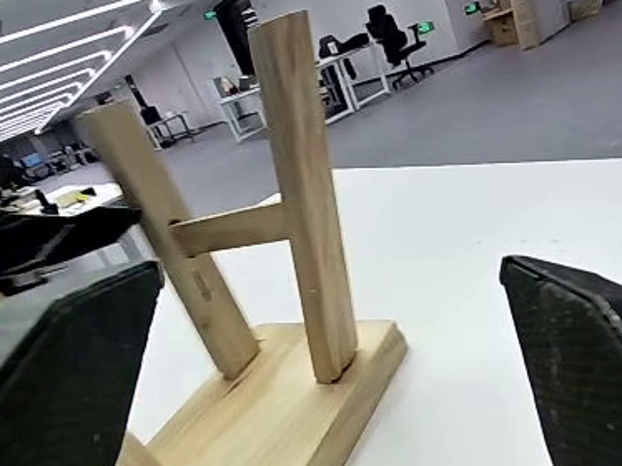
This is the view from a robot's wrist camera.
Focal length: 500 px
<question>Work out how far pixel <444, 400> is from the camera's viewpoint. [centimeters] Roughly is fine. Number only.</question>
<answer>30</answer>
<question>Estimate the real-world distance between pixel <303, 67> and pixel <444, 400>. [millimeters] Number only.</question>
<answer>205</answer>
